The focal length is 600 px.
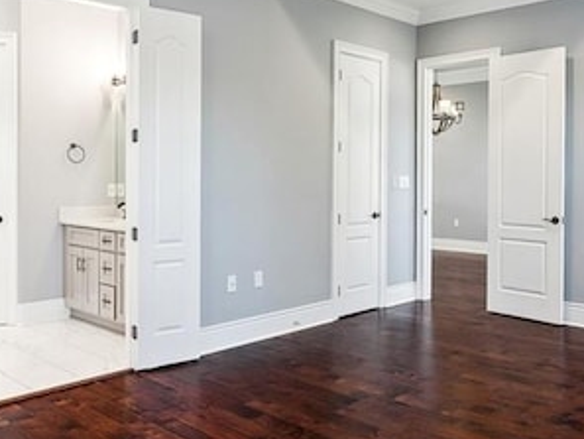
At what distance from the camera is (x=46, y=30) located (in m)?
5.61

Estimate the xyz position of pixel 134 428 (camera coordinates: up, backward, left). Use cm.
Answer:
(-109, -328, 81)

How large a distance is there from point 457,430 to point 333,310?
245 cm

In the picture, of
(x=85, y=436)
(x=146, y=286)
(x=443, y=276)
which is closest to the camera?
(x=85, y=436)

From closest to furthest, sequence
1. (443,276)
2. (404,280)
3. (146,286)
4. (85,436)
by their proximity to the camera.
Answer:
(85,436) → (146,286) → (404,280) → (443,276)

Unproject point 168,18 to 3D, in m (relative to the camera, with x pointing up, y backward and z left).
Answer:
(1.39, -4.15, 0.84)

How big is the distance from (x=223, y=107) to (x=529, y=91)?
9.27 ft

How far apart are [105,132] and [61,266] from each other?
1.35 m

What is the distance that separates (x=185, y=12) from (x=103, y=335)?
2731mm

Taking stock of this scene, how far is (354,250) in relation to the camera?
577 centimetres

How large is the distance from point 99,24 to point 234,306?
3.17 m

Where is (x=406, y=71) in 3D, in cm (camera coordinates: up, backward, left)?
(158, -626, -123)

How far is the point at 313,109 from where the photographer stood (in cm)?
531

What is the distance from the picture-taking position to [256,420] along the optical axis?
3.34 m

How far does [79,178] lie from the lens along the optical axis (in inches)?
232

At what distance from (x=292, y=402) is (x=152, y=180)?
173 cm

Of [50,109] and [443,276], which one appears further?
[443,276]

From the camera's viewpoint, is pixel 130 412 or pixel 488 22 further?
pixel 488 22

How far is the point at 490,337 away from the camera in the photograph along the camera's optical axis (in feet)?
16.2

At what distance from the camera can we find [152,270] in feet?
13.7

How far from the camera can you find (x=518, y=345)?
4698mm

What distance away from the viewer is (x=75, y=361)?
14.7 feet
